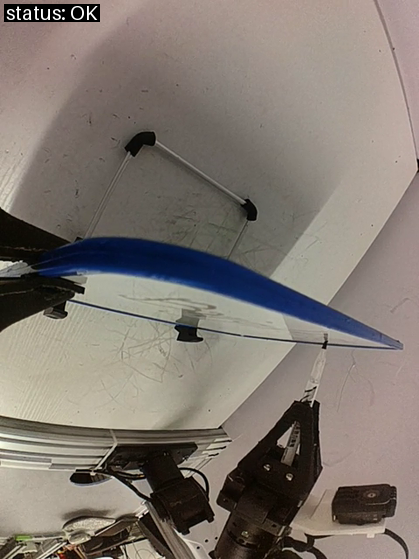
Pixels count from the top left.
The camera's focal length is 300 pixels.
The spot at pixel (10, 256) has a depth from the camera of 6.4 centimetres.
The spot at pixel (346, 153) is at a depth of 35.4 centimetres.
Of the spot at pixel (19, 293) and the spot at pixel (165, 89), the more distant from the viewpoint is the spot at pixel (165, 89).
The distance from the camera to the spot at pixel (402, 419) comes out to 40.6 centimetres.
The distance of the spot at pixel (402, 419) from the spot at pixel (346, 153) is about 44.8 centimetres.
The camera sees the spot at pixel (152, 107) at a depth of 20.5 centimetres.
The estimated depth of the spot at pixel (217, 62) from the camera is 20.8 centimetres.
